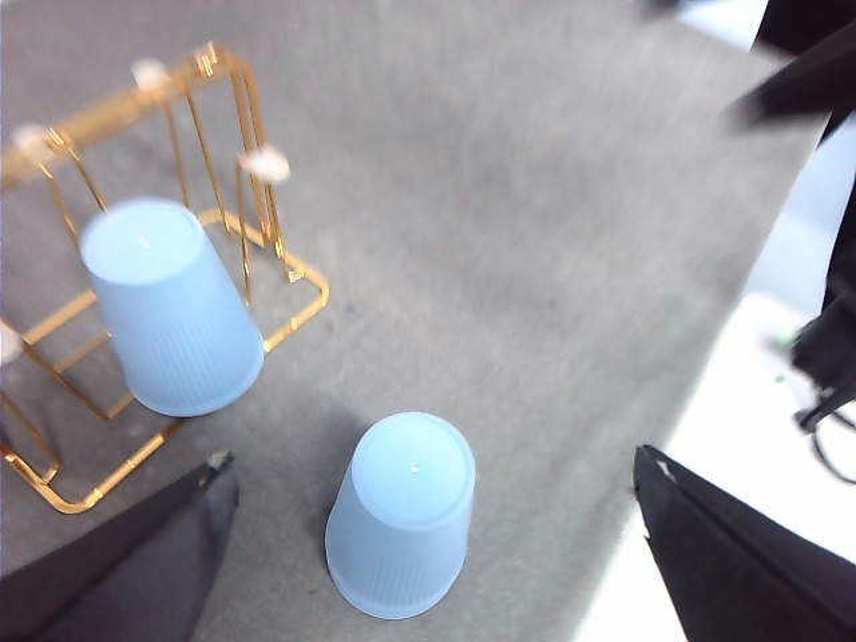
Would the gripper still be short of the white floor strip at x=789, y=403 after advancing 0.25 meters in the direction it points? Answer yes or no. yes
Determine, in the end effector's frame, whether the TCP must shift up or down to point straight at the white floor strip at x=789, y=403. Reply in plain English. Shift down.
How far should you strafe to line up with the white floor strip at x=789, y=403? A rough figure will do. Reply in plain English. Something like 0.27 meters right.
